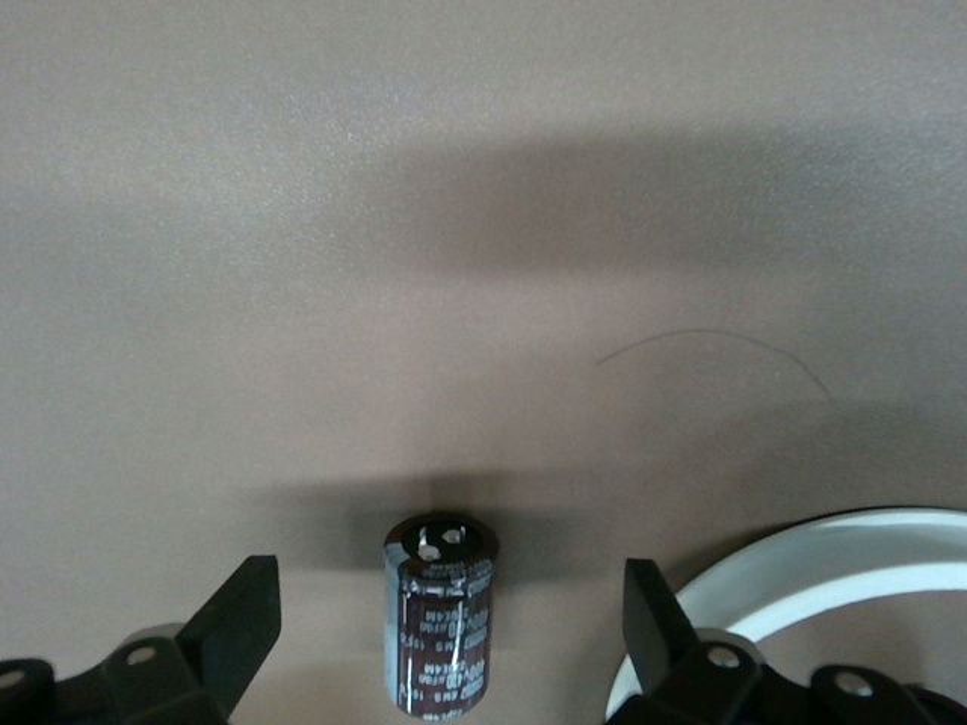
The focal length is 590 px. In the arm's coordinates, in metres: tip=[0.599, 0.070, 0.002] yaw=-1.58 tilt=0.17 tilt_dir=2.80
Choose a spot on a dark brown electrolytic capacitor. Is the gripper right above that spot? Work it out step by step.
Dark brown electrolytic capacitor: pixel (441, 612)
Spot straight below the gripper: (451, 590)
Offset right in the image ≈ 0.000 m
Offset up in the image ≈ 0.007 m (as if seen from straight overhead; perspective puts the point's pixel below the landing spot)
Image right, in the arm's axes = (cos(yaw), sin(yaw)) = (cos(-1.58), sin(-1.58)) = (-0.009, -1.000)
Image up, in the arm's axes = (-sin(yaw), cos(yaw)) = (1.000, -0.009)
Move = offset right · image right + offset up · image up = 0.000 · (-0.009, -1.000) + 0.007 · (1.000, -0.009) = (0.007, 0.000) m
New position = tip + move = (0.599, 0.070) + (0.007, 0.000) = (0.606, 0.070) m
Length of the move = √(0.007² + 0.000²) = 0.007 m
Lined up (within 0.02 m)? 0.007 < 0.02, so yes
